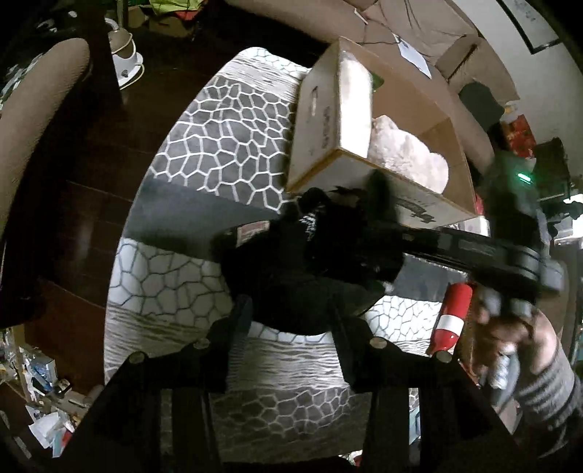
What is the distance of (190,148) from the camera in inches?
11.11

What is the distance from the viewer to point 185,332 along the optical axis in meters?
0.25

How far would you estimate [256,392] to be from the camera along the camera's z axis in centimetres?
27.0

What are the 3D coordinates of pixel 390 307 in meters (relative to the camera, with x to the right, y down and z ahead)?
(0.187, 0.122, 0.381)

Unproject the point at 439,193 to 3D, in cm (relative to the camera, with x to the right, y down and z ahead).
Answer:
(27.1, -9.1, 33.6)

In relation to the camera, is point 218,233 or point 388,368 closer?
point 388,368

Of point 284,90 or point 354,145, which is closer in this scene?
point 354,145

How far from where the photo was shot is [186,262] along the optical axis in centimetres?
26.7

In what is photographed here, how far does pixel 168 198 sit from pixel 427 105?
20.55 inches

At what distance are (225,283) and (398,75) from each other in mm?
481

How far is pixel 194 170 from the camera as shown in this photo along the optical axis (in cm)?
28.1

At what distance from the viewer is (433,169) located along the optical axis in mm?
328

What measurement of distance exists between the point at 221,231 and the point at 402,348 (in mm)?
406

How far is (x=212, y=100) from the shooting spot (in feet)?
1.00

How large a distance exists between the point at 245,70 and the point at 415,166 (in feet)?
1.18

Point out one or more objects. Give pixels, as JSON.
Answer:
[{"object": "cap", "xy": [309, 290]}, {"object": "striped sleeve", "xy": [546, 397]}]

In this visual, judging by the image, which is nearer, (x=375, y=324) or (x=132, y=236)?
(x=132, y=236)

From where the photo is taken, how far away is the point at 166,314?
24.8 centimetres
